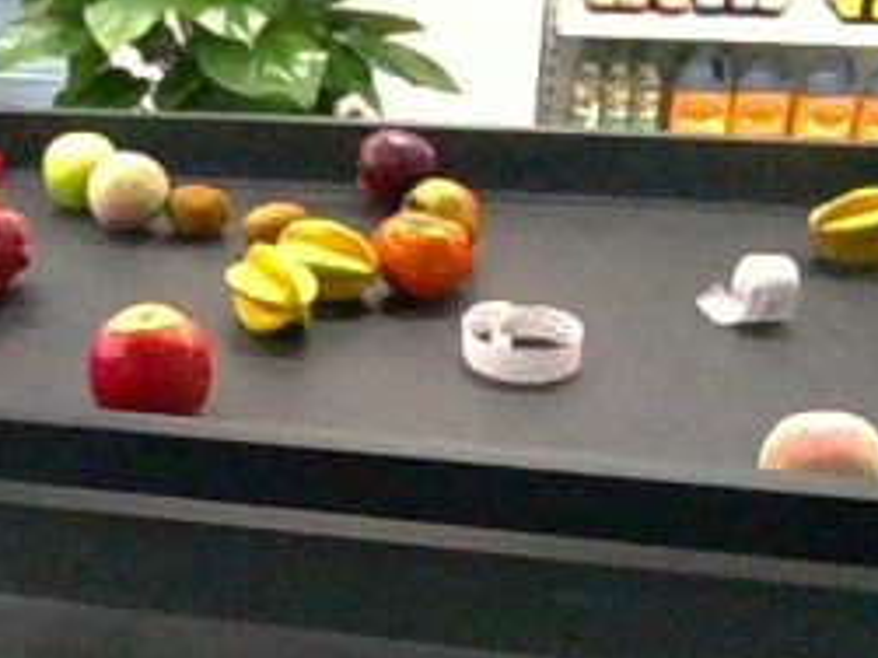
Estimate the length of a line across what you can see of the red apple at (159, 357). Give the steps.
True span ≈ 9.3 cm
Opposite edges: (89, 351), (211, 362)
Apparent span = √((211 − 89)² + (362 − 351)²) = 122 px
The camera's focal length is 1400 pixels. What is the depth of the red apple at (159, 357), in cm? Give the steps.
Distance from the camera = focal length × true span / apparent span = 1400 × 9.3 / 122 = 106.7 cm
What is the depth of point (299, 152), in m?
1.59
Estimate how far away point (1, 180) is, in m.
1.60
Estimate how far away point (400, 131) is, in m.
1.51
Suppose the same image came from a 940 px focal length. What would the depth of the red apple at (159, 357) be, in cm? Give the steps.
Distance from the camera = focal length × true span / apparent span = 940 × 9.3 / 122 = 71.7 cm
